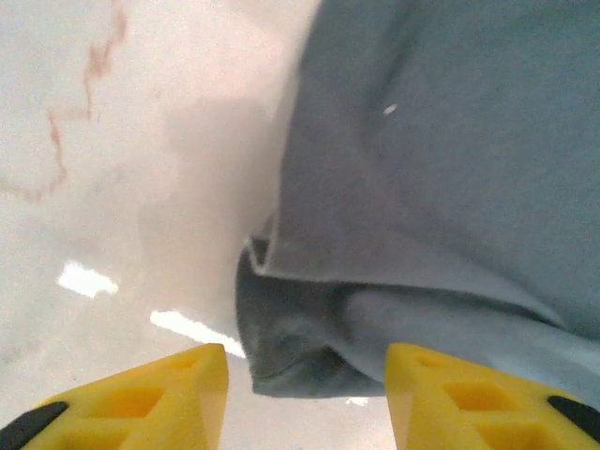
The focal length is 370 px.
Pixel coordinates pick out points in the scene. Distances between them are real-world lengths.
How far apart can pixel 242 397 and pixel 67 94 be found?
0.12 meters

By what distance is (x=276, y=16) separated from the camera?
11.0 cm

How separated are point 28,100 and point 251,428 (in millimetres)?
132

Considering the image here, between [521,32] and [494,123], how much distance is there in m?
0.03

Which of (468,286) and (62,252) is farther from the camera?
(468,286)

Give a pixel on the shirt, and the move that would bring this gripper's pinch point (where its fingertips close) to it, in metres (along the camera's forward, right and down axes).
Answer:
[300, 352], offset (0.033, -0.002, 0.009)

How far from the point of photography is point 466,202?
138 millimetres

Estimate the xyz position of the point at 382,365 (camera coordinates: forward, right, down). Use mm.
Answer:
(130, 29, 50)

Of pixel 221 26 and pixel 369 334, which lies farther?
pixel 369 334

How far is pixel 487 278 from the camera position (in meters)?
0.14

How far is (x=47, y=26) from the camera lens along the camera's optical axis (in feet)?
0.32

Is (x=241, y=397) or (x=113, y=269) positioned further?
(x=241, y=397)

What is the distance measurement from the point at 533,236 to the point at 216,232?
0.13 meters

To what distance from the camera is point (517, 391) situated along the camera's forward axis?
0.07m

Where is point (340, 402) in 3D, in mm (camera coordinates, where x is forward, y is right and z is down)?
(146, 16, 71)

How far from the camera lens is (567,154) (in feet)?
0.47

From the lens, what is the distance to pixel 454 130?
13.1 centimetres

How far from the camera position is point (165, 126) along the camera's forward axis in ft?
0.36
